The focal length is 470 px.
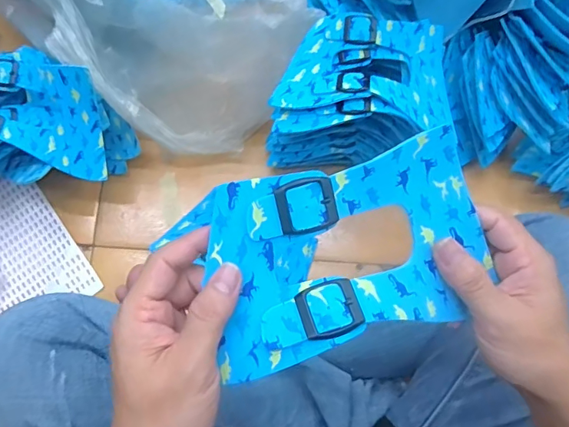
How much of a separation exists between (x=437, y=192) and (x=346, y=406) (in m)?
0.259

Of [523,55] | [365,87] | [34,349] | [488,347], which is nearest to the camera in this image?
[488,347]

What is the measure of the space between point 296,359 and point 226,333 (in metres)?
0.041

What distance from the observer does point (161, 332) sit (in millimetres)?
247

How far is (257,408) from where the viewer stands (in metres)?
0.419

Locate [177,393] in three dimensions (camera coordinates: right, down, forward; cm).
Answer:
(-5.3, 8.9, 23.1)

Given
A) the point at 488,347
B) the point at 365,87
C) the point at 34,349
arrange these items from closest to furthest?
the point at 488,347 → the point at 34,349 → the point at 365,87

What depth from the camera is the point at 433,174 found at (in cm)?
27.4

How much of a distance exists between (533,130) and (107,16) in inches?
19.88

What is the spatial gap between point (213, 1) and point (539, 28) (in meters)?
0.351

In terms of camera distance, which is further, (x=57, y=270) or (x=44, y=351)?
(x=57, y=270)

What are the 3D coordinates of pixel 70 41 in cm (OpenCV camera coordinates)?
(-22.3, -17.8, 48.5)

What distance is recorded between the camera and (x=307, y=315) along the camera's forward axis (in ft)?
0.829

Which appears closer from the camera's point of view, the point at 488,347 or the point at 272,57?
the point at 488,347

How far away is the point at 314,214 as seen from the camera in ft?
0.843

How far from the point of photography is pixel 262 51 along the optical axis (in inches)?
20.16

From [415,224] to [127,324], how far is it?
17.0 centimetres

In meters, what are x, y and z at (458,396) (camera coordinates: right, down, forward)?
(0.148, 0.156, 0.399)

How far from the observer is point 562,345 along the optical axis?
0.890 ft

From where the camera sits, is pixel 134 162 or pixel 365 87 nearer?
pixel 365 87

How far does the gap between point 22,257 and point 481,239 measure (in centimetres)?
53.1

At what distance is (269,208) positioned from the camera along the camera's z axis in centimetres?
25.7

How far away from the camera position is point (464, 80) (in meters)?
0.533
